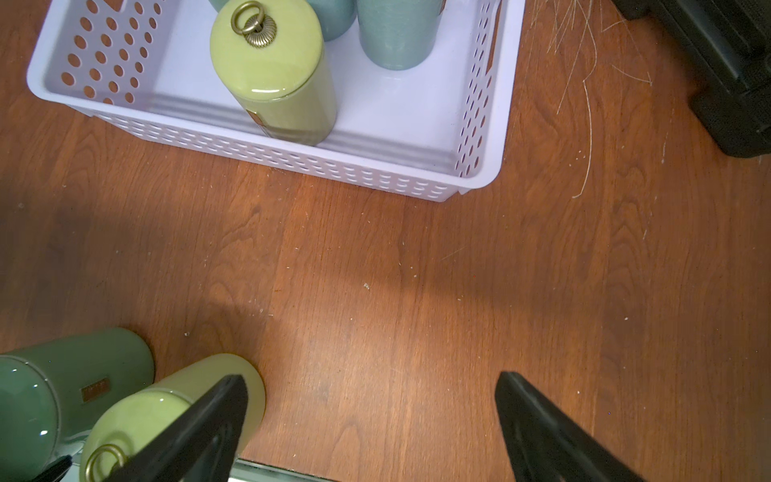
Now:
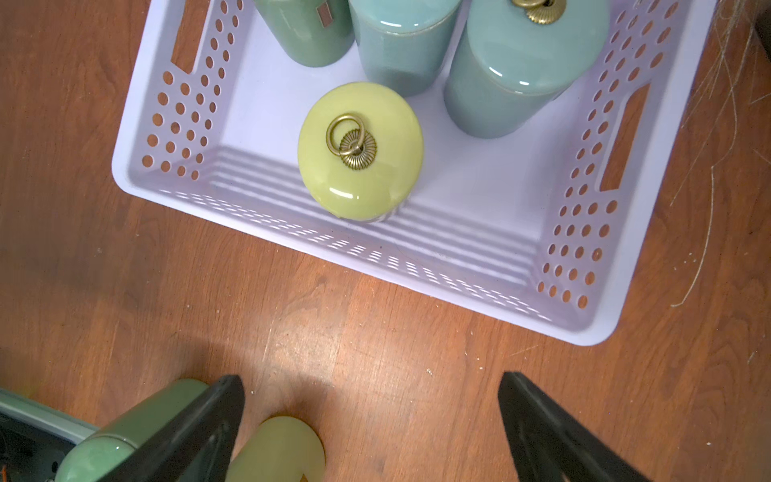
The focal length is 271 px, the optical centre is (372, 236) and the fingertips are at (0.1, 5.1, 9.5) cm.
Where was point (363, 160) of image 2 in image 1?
[264, 38]
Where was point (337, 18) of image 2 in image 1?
out of view
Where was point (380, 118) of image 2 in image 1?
[278, 5]
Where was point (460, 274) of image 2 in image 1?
[386, 179]
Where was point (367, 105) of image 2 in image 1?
out of view
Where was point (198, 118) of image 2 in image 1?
[127, 57]
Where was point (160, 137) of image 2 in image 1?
[83, 60]
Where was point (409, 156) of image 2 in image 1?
[308, 36]
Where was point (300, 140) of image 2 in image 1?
[212, 38]
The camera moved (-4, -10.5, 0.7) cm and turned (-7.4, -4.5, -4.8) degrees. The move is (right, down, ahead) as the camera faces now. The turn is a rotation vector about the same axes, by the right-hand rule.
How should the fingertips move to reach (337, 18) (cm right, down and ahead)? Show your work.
Same point in image 1: out of view, so can't triangulate
Estimated depth ~ 20.5 cm
Right of the camera ~ -2.7 cm
Down from the camera ~ -15.5 cm
From the fingertips = (right, down, depth) - fingertips = (-2.7, -15.5, 20.5) - (0.1, 5.1, 9.5) = (-2.8, -20.6, 11.0) cm
Between the fingers? no
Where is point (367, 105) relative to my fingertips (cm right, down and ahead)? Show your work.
Same point in image 1: out of view, so can't triangulate
Estimated depth ~ 15.7 cm
Right of the camera ~ -0.3 cm
Down from the camera ~ -7.1 cm
From the fingertips = (right, down, depth) - fingertips = (-0.3, -7.1, 15.7) - (0.1, 5.1, 9.5) = (-0.4, -12.2, 6.2) cm
Between the fingers? no
